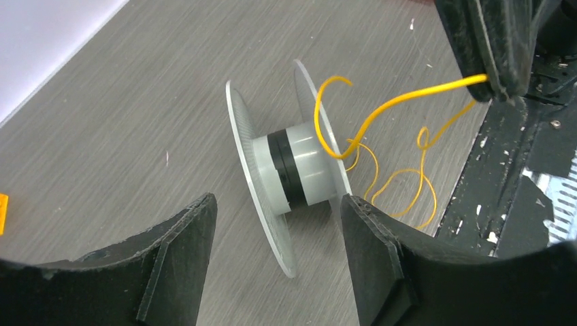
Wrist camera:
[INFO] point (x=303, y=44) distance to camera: 49cm
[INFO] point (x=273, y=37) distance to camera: 51cm
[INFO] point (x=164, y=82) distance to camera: 50cm
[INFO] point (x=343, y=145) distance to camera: 41cm
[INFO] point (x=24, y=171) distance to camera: 47cm
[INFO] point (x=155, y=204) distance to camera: 41cm
